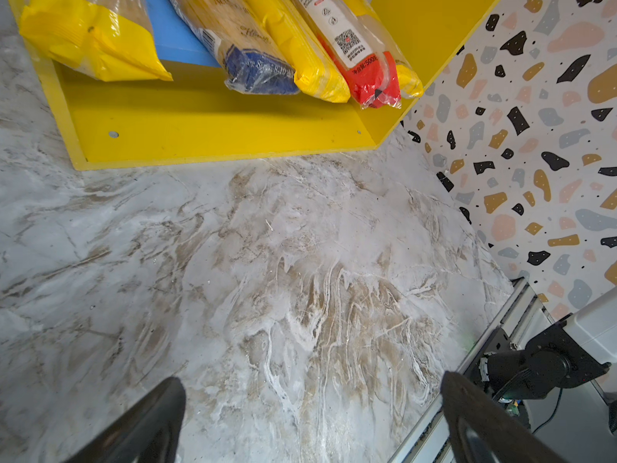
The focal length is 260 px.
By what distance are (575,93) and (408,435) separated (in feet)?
2.122

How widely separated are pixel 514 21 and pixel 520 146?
0.233 meters

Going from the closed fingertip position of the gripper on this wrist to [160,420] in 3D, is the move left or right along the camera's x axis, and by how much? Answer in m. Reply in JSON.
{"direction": "left", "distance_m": 0.047}

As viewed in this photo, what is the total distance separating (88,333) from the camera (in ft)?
0.764

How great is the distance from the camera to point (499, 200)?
624 mm

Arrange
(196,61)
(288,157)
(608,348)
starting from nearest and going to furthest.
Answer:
(196,61) < (608,348) < (288,157)

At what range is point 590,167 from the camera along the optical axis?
50.1 cm

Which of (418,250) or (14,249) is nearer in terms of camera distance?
(14,249)

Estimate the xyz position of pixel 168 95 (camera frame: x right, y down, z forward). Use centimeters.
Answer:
(-19.8, -17.9, 38.3)

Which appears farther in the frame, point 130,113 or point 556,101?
point 556,101

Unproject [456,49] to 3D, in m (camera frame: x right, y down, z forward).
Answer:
(0.232, -0.266, 0.416)

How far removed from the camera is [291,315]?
1.051 feet

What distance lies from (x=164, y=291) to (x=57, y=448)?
0.130 meters

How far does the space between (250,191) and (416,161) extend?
0.442m

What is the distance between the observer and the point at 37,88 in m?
0.319

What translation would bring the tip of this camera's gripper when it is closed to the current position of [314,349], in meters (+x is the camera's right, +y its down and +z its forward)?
(0.007, 0.081, 0.221)

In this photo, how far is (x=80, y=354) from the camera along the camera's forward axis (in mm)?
224

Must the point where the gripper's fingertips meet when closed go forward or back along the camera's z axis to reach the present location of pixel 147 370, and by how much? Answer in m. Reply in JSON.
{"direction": "forward", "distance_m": 0.146}

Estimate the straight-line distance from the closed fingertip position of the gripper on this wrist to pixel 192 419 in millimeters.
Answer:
208

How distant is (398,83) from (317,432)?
400mm

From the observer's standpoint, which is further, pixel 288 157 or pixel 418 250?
pixel 418 250

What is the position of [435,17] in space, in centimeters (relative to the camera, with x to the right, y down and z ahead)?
(20.6, -32.1, 43.0)

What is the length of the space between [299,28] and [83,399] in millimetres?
374

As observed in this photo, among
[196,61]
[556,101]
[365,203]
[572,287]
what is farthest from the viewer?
[572,287]

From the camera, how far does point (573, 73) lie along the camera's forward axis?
1.627 feet

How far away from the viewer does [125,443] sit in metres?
0.065

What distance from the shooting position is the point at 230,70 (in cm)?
22.6
